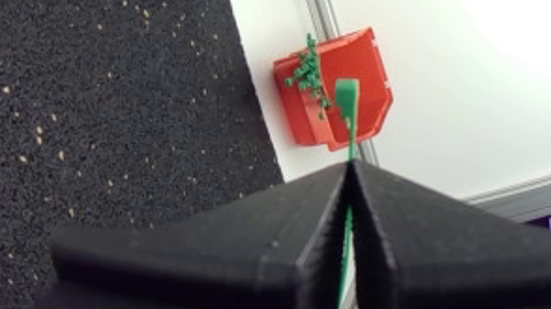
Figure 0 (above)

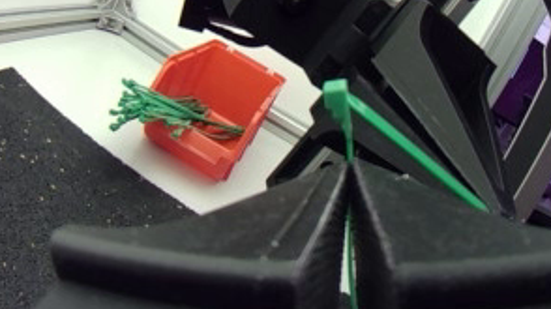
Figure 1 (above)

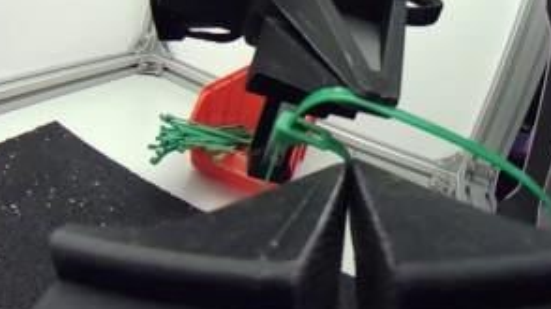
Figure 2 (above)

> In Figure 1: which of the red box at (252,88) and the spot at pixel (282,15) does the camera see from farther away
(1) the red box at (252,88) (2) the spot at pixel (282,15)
1
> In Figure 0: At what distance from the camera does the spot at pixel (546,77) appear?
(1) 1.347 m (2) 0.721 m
2
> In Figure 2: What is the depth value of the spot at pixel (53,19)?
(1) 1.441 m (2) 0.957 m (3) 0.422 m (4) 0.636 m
4
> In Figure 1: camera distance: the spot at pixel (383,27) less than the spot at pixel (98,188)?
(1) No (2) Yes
2
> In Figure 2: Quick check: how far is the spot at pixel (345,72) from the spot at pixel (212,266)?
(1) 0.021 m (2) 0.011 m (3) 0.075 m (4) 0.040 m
3
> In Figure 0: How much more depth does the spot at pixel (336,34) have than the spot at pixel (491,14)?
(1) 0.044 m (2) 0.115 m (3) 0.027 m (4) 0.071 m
2
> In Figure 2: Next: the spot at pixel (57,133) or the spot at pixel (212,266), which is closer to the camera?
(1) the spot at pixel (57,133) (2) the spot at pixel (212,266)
2
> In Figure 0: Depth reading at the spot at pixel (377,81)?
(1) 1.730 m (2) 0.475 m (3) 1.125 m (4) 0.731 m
4
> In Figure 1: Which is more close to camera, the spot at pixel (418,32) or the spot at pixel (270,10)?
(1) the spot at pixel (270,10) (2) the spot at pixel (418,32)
2
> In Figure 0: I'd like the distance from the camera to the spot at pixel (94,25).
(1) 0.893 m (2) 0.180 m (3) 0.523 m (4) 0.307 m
4
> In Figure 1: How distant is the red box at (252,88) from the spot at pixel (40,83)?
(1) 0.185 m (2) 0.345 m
2
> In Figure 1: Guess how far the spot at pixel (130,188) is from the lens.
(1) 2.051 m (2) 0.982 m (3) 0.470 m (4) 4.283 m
3
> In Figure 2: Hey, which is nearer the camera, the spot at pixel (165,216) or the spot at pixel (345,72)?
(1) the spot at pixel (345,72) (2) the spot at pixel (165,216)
1
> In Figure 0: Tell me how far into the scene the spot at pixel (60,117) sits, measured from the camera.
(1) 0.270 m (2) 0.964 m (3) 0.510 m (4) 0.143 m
1
